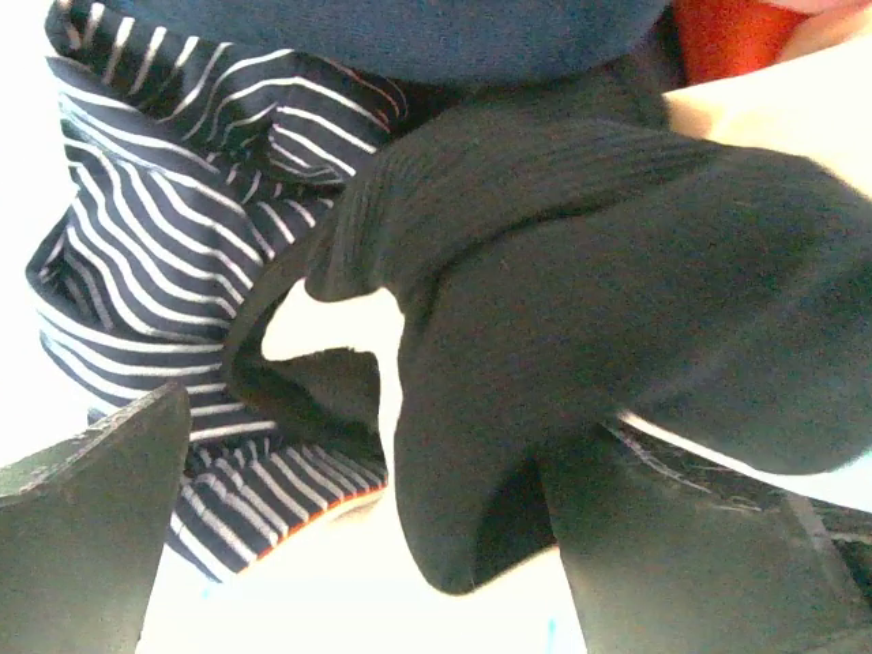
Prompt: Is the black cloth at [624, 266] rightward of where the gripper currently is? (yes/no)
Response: Yes.

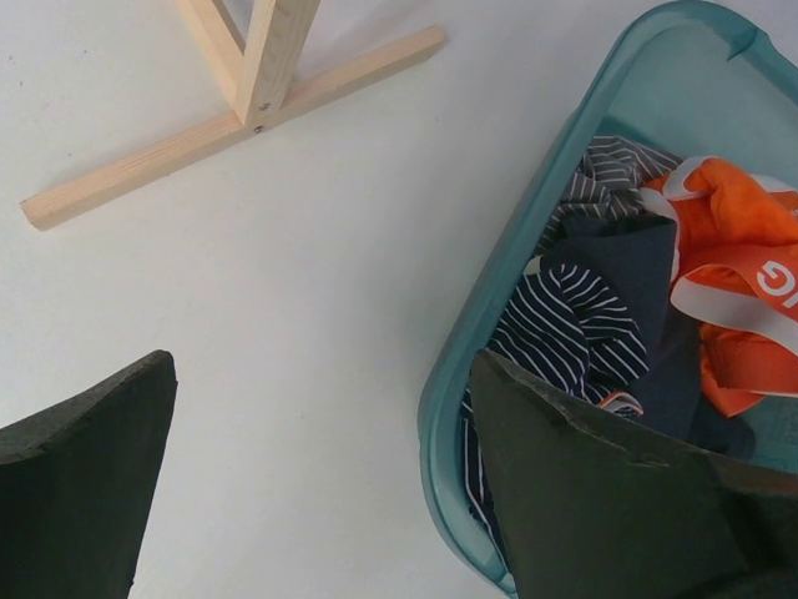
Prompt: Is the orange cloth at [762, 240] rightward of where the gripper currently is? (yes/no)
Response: Yes.

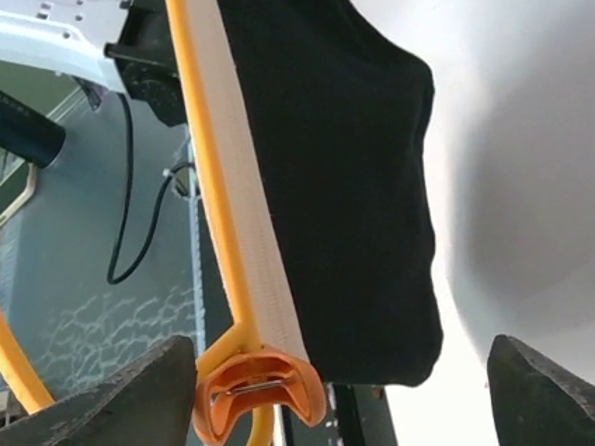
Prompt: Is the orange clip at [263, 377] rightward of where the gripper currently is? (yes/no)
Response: No.

